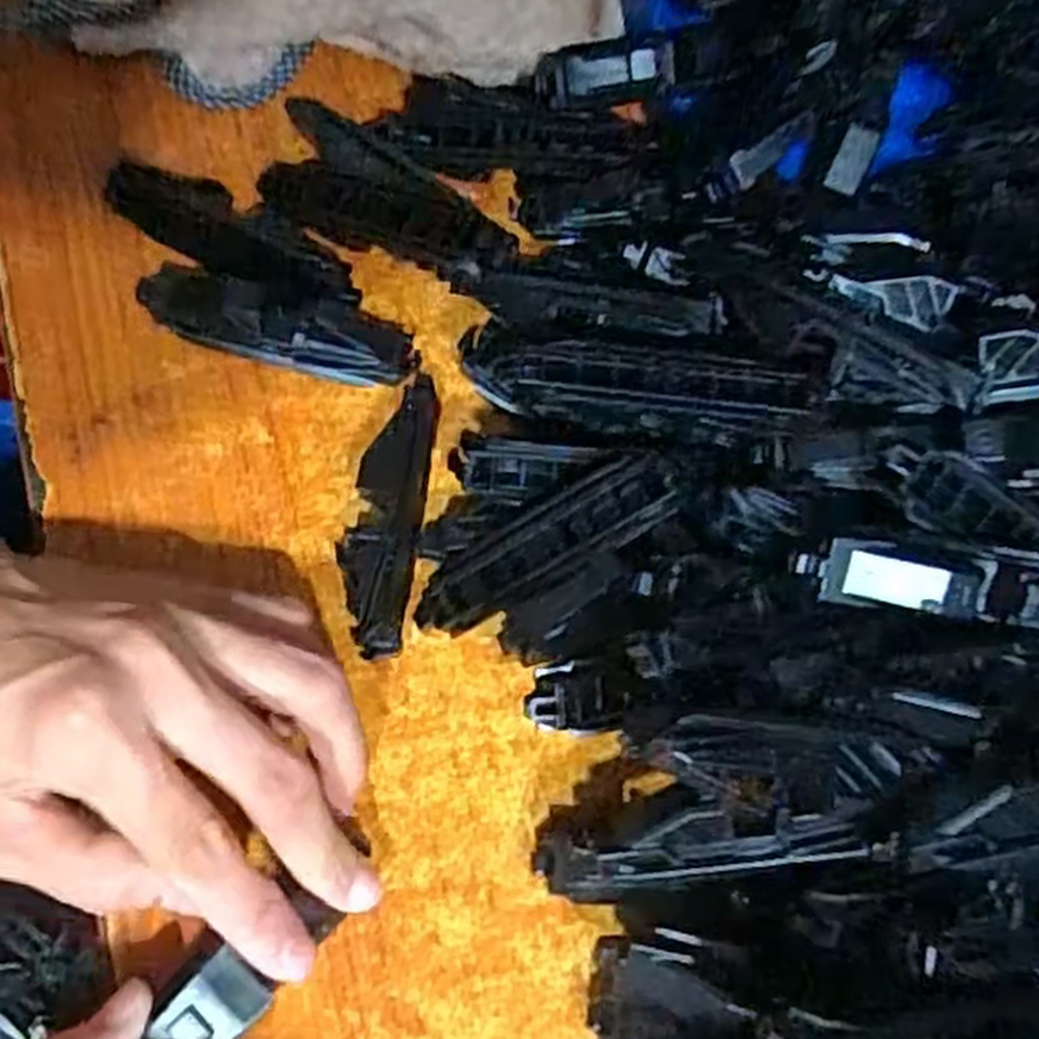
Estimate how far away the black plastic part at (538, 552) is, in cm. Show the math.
Endpoints: (416, 623), (680, 461)
True span: about 8.2 cm
Span in pixels = sqrt((680 - 416)^2 + (623 - 461)^2) = 310 px
Focal length: about 1010 px
Depth = focal length * true span / span in pixels = 1010 * 8.2 / 310 = 26.7 cm
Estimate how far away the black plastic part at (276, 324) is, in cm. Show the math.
Endpoints: (135, 290), (418, 361)
True span: about 8.5 cm
Span in pixels = sqrt((418 - 135)^2 + (361 - 290)^2) = 292 px
Depth = focal length * true span / span in pixels = 1010 * 8.5 / 292 = 29.4 cm
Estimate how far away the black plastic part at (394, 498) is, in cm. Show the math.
Endpoints: (423, 372), (367, 660)
True span: about 8.3 cm
Span in pixels = sqrt((423 - 367)^2 + (660 - 372)^2) = 293 px
Depth = focal length * true span / span in pixels = 1010 * 8.3 / 293 = 28.6 cm
